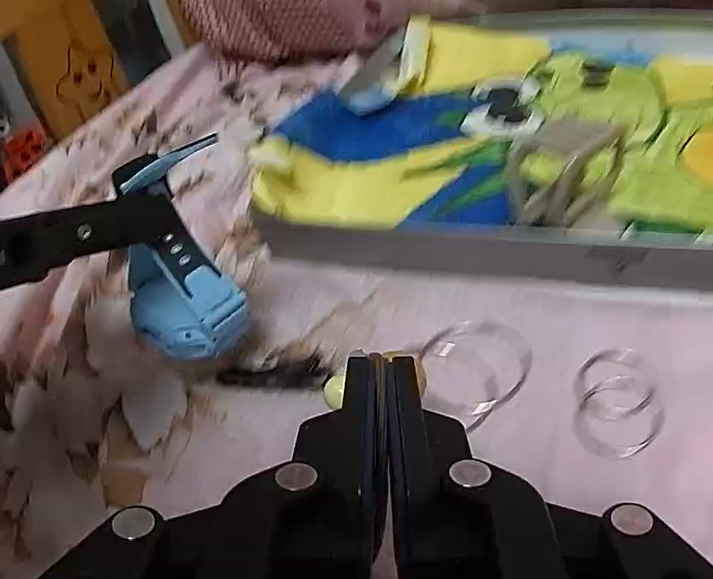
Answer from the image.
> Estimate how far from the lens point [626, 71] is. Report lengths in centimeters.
Approximately 31.5 centimetres.
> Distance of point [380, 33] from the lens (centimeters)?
That's 42.1 centimetres.
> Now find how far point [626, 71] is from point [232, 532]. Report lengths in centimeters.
Approximately 37.7 centimetres.
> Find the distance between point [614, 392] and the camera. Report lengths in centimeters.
17.0 centimetres from the camera.
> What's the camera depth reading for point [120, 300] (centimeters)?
About 29.3 centimetres.
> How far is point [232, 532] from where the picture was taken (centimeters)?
It's 6.8 centimetres away.
